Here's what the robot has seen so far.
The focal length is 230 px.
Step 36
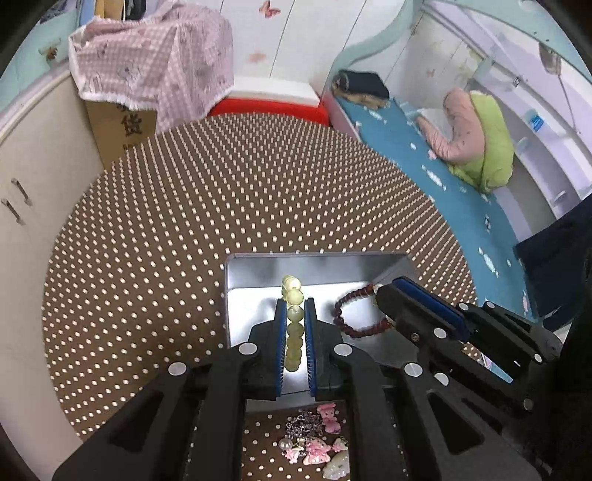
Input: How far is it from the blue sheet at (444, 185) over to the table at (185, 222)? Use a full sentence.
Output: Measured in 3D, the distance from the blue sheet at (444, 185) to the table at (185, 222) is 120.5 centimeters.
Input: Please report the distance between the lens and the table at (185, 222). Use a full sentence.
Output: The photo places the table at (185, 222) at a depth of 21.4 centimeters.
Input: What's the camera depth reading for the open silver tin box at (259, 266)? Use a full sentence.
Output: Relative to the camera, the open silver tin box at (259, 266) sits at a depth of 15.8 centimeters.
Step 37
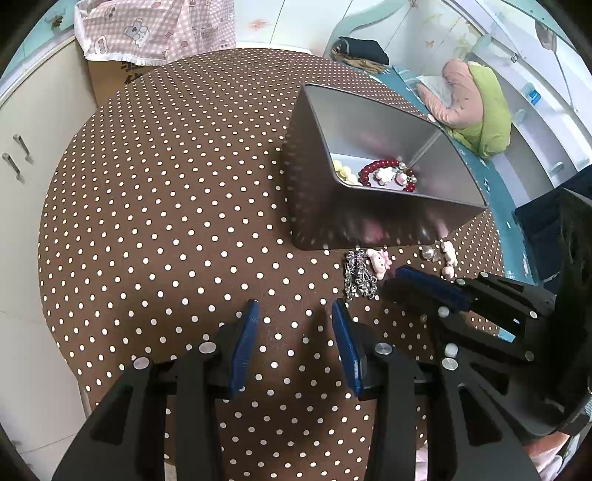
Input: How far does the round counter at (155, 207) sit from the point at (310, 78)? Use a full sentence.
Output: The segment joining the point at (310, 78) and the round counter at (155, 207) has a length of 28.0 centimeters.
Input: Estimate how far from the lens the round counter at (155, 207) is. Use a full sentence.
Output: The distance between the camera and the round counter at (155, 207) comes out to 13.6 centimeters.
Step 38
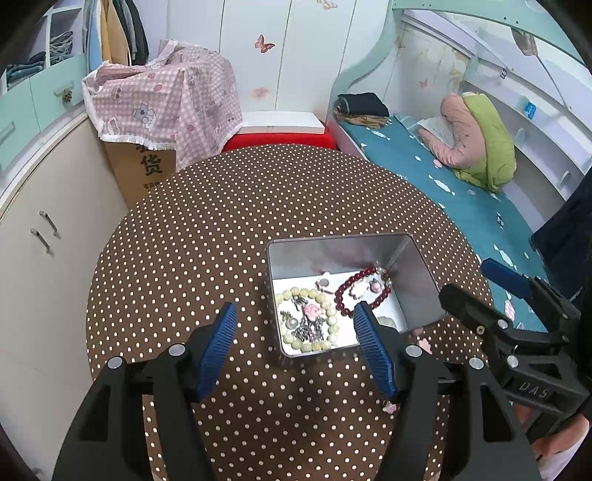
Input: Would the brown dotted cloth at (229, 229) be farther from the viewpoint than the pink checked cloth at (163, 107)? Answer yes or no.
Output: No
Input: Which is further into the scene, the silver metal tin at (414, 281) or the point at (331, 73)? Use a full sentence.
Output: Ranking the silver metal tin at (414, 281) and the point at (331, 73) by depth, the farther comes out as the point at (331, 73).
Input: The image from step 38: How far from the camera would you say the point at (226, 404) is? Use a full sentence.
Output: The estimated depth of the point at (226, 404) from the camera is 15.9 centimeters.
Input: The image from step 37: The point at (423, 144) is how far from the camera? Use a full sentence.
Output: Relative to the camera, the point at (423, 144) sits at a depth of 18.9 centimeters.
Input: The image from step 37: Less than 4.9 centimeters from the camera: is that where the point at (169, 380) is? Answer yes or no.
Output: No
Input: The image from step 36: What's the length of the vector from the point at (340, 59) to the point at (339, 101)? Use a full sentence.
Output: The point at (340, 59) and the point at (339, 101) are 35.9 centimeters apart.
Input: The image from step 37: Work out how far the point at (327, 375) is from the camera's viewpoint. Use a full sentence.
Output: The point at (327, 375) is at a depth of 12.4 centimeters.
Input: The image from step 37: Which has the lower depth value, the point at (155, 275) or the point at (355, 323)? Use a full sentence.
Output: From the camera's viewpoint, the closer of the point at (155, 275) and the point at (355, 323) is the point at (355, 323).
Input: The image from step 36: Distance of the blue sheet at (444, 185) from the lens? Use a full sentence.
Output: Looking through the camera, the blue sheet at (444, 185) is about 98.1 centimeters away.
